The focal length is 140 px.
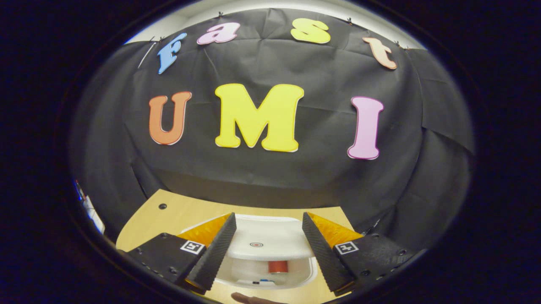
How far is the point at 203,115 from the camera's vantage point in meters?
0.508

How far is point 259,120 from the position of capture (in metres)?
0.501

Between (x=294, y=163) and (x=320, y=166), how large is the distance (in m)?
0.110

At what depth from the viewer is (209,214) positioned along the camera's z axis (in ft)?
1.870

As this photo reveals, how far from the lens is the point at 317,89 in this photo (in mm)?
446

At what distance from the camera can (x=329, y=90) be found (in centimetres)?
44.0

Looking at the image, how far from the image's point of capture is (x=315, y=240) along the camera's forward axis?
9.6cm

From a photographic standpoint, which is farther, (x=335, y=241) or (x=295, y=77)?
(x=295, y=77)

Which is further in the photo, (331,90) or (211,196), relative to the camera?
(211,196)

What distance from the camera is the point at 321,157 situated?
20.90 inches

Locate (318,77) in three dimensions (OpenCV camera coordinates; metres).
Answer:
(0.185, -0.355, 0.428)

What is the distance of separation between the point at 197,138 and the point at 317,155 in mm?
529

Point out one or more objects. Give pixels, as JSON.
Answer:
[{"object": "lid", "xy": [264, 242]}, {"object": "bin", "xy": [310, 274]}]

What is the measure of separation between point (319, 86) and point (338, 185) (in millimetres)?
508

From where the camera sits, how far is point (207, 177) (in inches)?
23.52

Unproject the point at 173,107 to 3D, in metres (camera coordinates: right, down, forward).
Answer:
(-0.482, -0.270, 0.487)

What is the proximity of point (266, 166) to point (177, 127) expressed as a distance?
1.568 feet

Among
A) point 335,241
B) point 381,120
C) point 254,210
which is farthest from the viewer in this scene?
point 254,210
